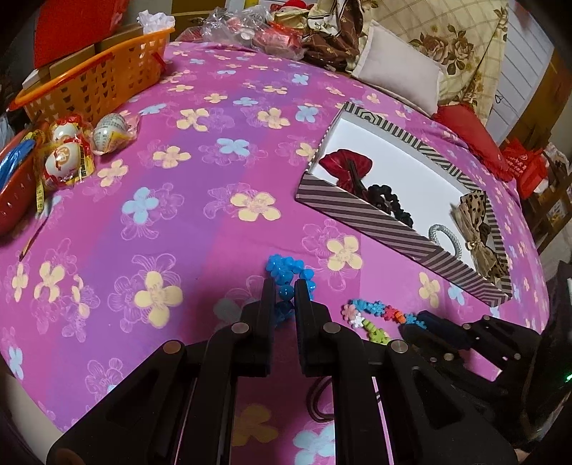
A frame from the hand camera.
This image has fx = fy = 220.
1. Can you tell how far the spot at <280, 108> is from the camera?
I'd estimate 28.9 centimetres.
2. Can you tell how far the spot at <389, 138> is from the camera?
I'd estimate 31.7 centimetres.
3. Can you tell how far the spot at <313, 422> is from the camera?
I'd estimate 11.1 centimetres.
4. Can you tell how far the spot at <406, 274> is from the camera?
I'd estimate 19.3 centimetres.
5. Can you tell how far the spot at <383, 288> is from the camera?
I'd estimate 17.9 centimetres.
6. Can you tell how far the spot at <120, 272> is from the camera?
I'd estimate 13.7 centimetres.
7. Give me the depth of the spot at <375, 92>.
It's 49.3 centimetres away.
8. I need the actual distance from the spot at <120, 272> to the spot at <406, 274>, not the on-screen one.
25.8 centimetres
